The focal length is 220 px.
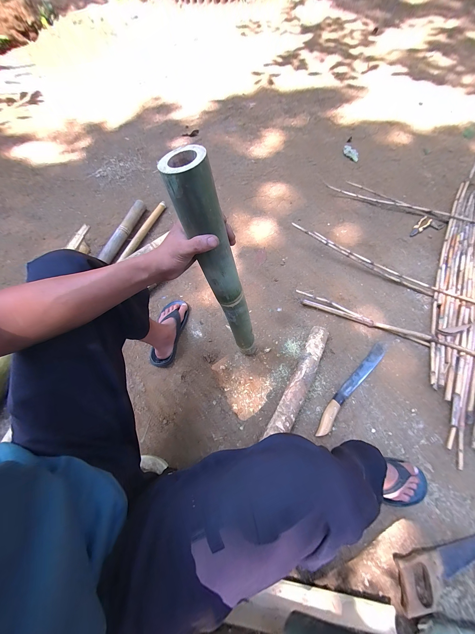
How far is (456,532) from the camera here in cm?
59.6

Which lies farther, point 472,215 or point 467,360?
point 472,215

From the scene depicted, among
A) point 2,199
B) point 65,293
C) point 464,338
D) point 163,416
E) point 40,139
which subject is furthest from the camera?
point 40,139

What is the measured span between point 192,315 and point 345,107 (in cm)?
212.4

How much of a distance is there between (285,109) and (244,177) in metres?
0.968

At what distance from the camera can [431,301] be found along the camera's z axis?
2.992 feet

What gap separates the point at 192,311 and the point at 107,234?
712 mm

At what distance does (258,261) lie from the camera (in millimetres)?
1043

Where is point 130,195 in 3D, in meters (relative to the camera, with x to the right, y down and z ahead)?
(-0.673, -0.758, 1.363)

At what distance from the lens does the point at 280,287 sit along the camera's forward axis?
0.965m

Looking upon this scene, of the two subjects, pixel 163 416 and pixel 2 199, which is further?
pixel 2 199

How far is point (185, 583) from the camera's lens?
10.59 inches

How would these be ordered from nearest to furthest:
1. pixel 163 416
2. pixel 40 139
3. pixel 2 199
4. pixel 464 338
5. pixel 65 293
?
pixel 65 293
pixel 163 416
pixel 464 338
pixel 2 199
pixel 40 139

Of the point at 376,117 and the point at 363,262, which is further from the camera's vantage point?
the point at 376,117

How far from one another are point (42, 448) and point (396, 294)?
121.1cm

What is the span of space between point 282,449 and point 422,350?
81.5cm

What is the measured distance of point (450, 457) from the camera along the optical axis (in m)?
0.671

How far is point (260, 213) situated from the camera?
48.59 inches

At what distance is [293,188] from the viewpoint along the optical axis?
1.312 metres

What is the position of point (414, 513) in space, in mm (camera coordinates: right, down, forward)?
(511, 565, 627)

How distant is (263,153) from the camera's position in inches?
59.15

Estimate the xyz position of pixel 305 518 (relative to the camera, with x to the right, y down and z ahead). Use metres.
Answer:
(0.082, 0.242, 0.262)

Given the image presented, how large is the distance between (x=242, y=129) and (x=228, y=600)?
220.8 cm
